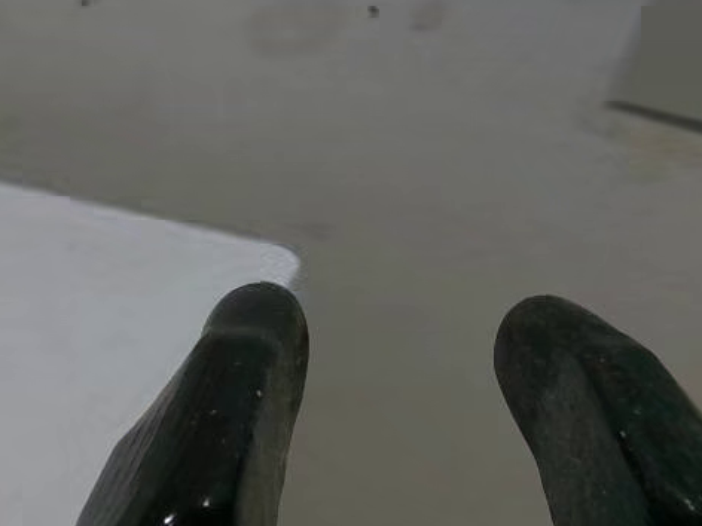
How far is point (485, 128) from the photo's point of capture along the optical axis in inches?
18.56

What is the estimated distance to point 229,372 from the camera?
0.07 metres

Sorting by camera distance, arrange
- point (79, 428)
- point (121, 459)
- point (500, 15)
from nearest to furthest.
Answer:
1. point (121, 459)
2. point (79, 428)
3. point (500, 15)

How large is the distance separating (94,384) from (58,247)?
134 mm

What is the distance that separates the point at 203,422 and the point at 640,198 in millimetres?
474

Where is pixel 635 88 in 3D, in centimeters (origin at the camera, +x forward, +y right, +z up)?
(43.2, 20.7, 12.7)

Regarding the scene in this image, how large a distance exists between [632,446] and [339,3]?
1.483ft

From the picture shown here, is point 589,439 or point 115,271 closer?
point 589,439

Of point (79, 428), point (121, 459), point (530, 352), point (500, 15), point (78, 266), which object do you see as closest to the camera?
point (121, 459)

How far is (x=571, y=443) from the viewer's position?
0.248 feet

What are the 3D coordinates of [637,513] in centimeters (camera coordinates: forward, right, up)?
(6.0, 2.9, -2.5)

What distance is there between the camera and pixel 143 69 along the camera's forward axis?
51.6cm

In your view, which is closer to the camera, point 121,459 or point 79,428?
point 121,459

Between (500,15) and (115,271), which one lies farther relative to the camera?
(500,15)

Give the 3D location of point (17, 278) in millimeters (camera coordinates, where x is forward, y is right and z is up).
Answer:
(338, -188, -9)

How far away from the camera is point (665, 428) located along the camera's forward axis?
63 mm

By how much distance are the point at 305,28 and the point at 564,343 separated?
1.443ft

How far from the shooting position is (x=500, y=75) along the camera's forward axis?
1.482ft

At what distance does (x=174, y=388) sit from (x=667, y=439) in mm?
54

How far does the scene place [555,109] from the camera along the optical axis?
45.2 centimetres

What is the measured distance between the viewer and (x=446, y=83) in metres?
0.46

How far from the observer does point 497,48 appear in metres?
0.44
